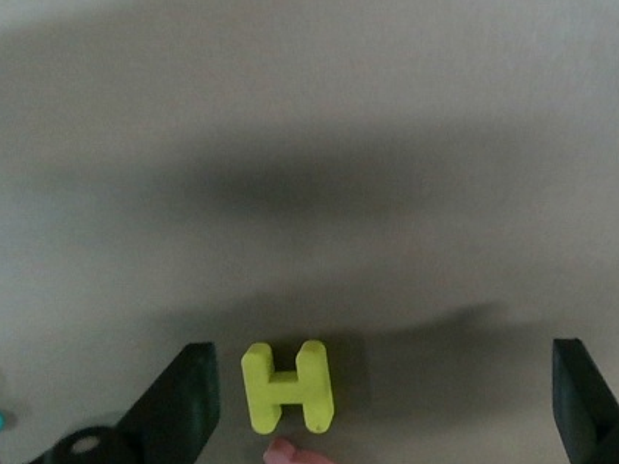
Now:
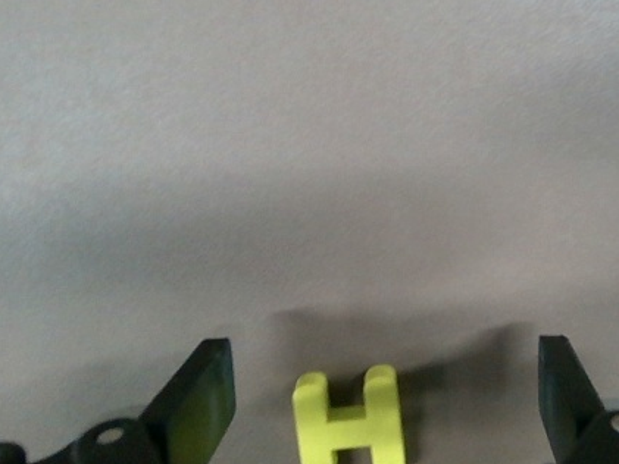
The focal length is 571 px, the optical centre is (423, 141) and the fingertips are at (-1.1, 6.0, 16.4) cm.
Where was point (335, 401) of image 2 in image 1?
[278, 367]
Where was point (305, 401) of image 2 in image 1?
[251, 366]
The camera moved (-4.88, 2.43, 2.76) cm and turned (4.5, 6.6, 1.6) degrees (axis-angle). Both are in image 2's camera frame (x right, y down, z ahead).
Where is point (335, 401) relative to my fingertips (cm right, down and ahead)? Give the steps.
Match in image 1: (278, 367)
Lens distortion: small
With the camera's turn undone = (278, 367) rotated by (-4.5, -6.6, -1.6) degrees = (206, 436)
Disparity in x = 206 − 335 = -129 px
Pixels from centre = 206 − 423 = -217 px
Depth = (focal length × move right − pixels from centre × move ahead) / disparity = (571 × (-4.88) − (-217) × 2.76) / (-129) = (-2786.48 − (-598.92)) / (-129) = -2187.56 / (-129) = 17.0 cm
Right of the camera = (x − centre x) × depth / focal length = (335 − 423) × 17.0 / 571 = -2.6 cm
Down from the camera = (y − centre y) × depth / focal length = (401 − 141) × 17.0 / 571 = 7.7 cm
Offset = (right, down, depth) − fingertips = (-2.6, 7.7, 17.0) − (-1.1, 6.0, 16.4) = (-1.5, 1.7, 0.6) cm
Between the fingers? no
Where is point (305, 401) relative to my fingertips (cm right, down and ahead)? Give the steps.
Match in image 1: (251, 366)
Lens distortion: small
With the camera's turn undone = (251, 366) rotated by (-4.5, -6.6, -1.6) degrees = (176, 437)
Disparity in x = 176 − 305 = -129 px
Pixels from centre = 176 − 423 = -247 px
Depth = (focal length × move right − pixels from centre × move ahead) / disparity = (571 × (-4.88) − (-247) × 2.76) / (-129) = (-2786.48 − (-681.72)) / (-129) = -2104.76 / (-129) = 16.3 cm
Right of the camera = (x − centre x) × depth / focal length = (305 − 423) × 16.3 / 571 = -3.4 cm
Down from the camera = (y − centre y) × depth / focal length = (401 − 141) × 16.3 / 571 = 7.4 cm
Offset = (right, down, depth) − fingertips = (-3.4, 7.4, 16.3) − (-1.1, 6.0, 16.4) = (-2.3, 1.4, -0.1) cm
Between the fingers? maybe
